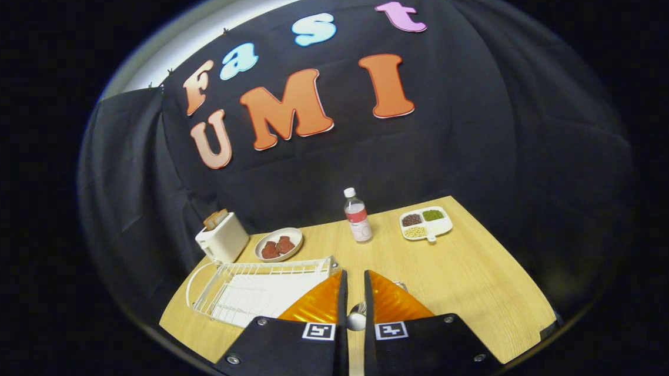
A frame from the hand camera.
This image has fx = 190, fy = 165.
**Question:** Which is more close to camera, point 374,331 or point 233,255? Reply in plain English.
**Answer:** Of point 374,331 and point 233,255, nearest the camera position is point 374,331.

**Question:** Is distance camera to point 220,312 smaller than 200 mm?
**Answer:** No.

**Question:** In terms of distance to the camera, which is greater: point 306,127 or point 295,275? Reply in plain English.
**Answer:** Comparing point 306,127 with point 295,275, the object at greater depth is point 306,127.

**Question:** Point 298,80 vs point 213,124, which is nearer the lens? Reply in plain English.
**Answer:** From the camera's viewpoint, the closer of point 298,80 and point 213,124 is point 298,80.

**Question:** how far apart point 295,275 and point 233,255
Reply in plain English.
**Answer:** The Euclidean distance from point 295,275 to point 233,255 measures 310 mm.

